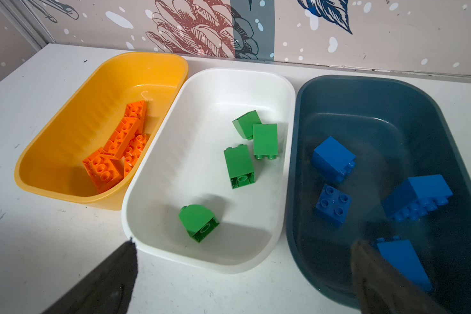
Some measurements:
**From the jaws, how far left or right is the yellow container at (38, 145)? Round it. Use a full sentence.**
The lateral shift required before the jaws line up with the yellow container at (38, 145) is 11 inches left.

**How far laterally do the gripper fingers have to travel to be aligned with the white container at (151, 205)? Round it. Use a full sentence.**
To line the gripper up with the white container at (151, 205), it needs to move 4 inches left.

